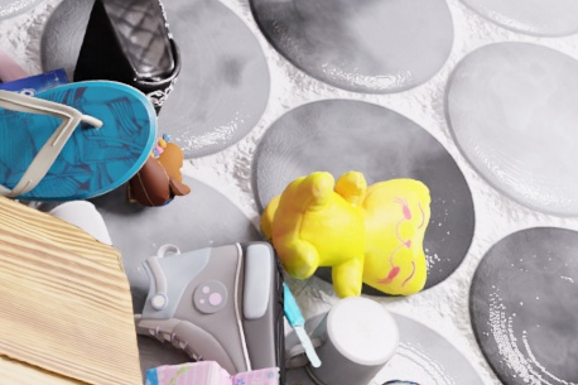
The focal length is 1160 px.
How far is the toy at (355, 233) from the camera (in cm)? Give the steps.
Opposite edges: (260, 224), (428, 223)
Real size ≈ 17.9 cm
Size in the image = √((428 − 260)² + (224 − 223)²) = 168 px
Distance from the camera = focal length × real size ÷ size in the image = 1160 × 17.9 ÷ 168 = 123.6 cm
